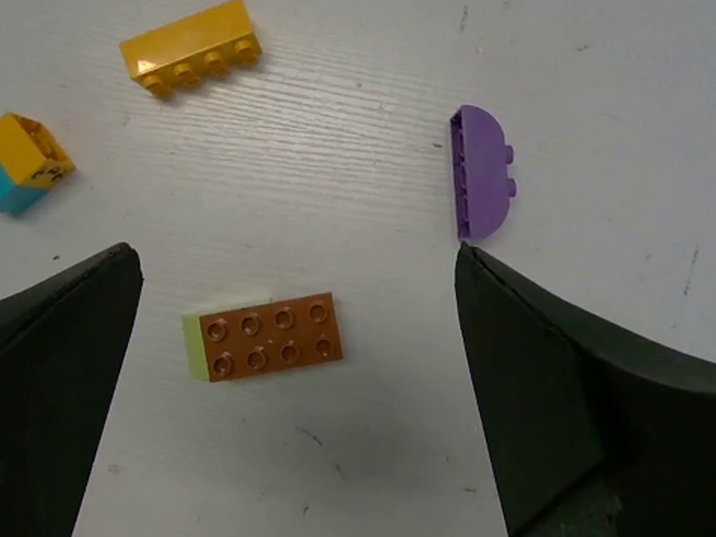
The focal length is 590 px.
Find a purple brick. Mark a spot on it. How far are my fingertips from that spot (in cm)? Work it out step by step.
Where the fingertips would meet: at (295, 259), depth ≈ 14.9 cm
Purple brick: at (482, 155), depth ≈ 27.4 cm
Forward = object depth − fingertip depth = 27.4 − 14.9 = 12.5 cm
Right of the fingertips ≈ 8.1 cm
Down from the fingertips ≈ -3.4 cm
Distance = √(forward² + right² + down²) = √(12.5² + 8.1² + (-3.4)²) = 15.3 cm
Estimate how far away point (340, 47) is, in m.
0.31
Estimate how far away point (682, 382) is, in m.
0.07
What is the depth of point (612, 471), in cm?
7.1
